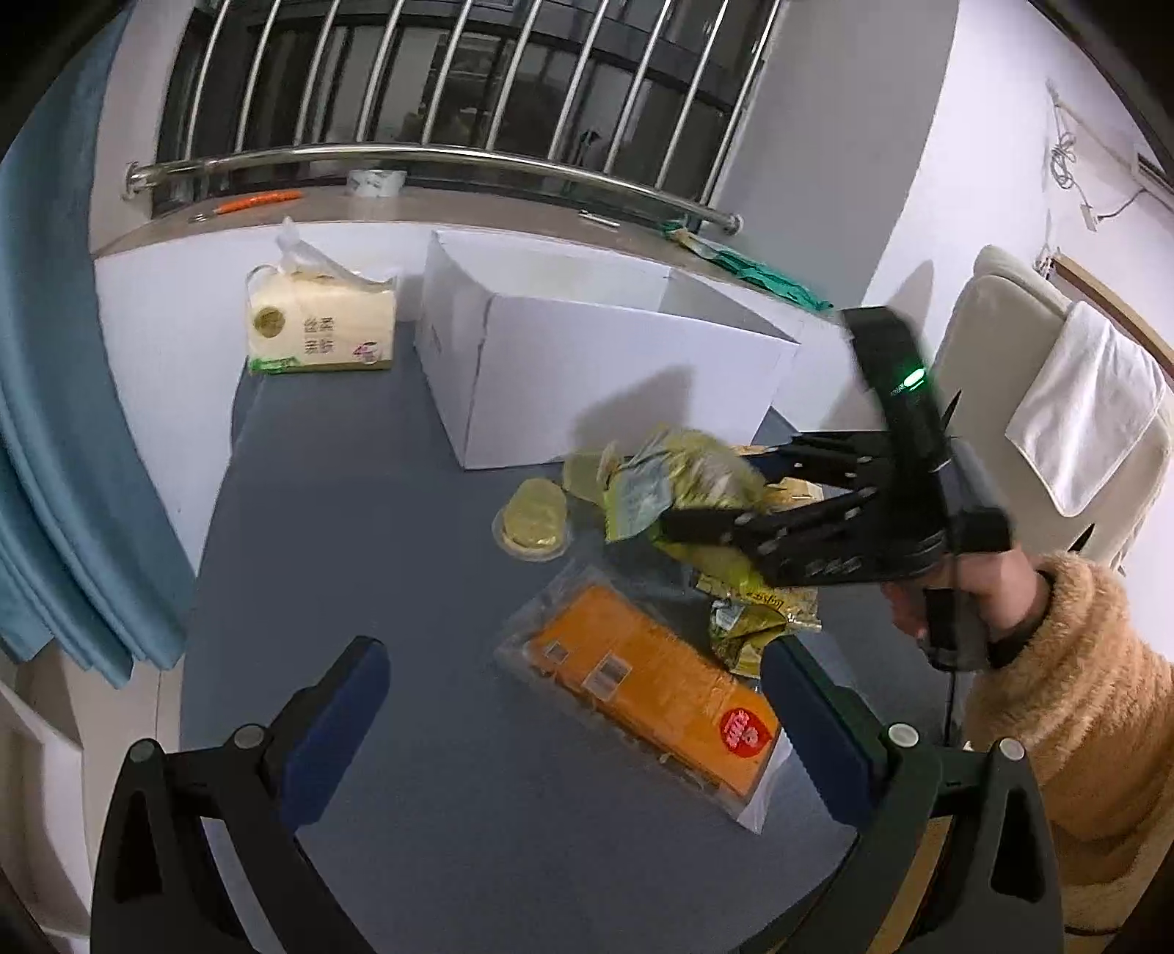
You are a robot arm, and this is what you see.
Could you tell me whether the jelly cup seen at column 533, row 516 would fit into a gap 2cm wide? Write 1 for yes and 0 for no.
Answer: 0
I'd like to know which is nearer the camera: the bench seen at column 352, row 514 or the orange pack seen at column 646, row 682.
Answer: The orange pack.
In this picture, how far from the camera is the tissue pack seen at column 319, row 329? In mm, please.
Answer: 302mm.
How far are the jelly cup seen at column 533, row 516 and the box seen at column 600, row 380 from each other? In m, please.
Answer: 0.097m.
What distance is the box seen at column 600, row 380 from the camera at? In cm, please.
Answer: 28.2cm.
